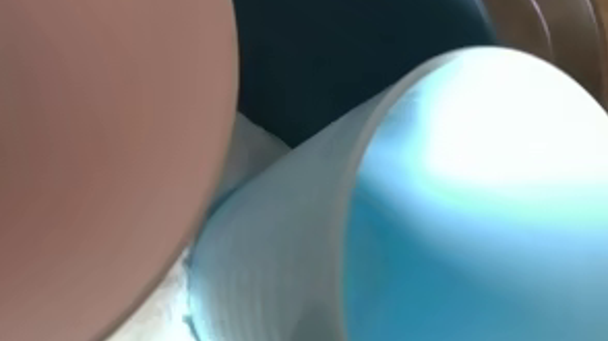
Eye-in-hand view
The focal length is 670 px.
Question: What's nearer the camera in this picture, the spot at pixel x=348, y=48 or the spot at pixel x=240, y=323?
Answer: spot at pixel x=240, y=323

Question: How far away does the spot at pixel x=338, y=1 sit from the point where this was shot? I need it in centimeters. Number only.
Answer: 16.5

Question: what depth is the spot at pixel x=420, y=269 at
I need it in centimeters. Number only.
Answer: 16.5

